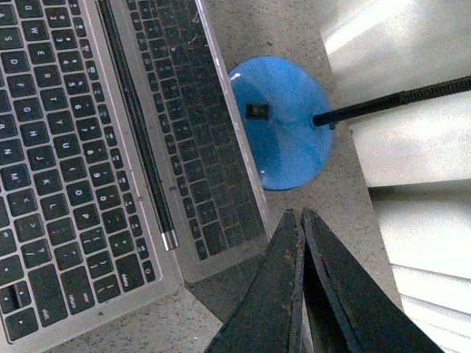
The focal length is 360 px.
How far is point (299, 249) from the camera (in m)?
0.08
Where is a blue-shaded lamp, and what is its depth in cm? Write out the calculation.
Position in the image: (279, 98)
Endpoints: (268, 56), (306, 181)
Size in the image = sqrt((306 - 268)**2 + (181 - 56)**2) = 131 px
Physical size ~ 13.7 cm
Depth = focal length * physical size / size in the image = 360 * 13.7 / 131 = 37.6 cm
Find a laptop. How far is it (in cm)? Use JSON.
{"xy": [115, 190], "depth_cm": 29.0}
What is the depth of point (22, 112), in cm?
26.9
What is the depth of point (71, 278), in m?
0.26
